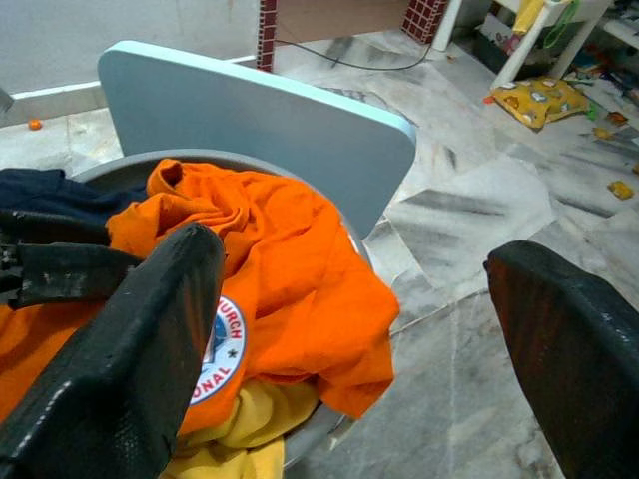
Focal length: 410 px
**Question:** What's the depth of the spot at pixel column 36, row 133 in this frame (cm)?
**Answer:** 119.9 centimeters

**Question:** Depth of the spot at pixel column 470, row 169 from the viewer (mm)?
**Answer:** 1416 millimeters

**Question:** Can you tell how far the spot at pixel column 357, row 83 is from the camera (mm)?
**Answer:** 1617 millimeters

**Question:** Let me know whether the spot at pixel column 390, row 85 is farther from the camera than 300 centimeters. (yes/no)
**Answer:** No

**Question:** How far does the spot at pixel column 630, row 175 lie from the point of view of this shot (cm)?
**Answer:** 155.9 centimeters

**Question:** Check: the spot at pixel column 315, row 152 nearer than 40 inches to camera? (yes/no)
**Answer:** Yes

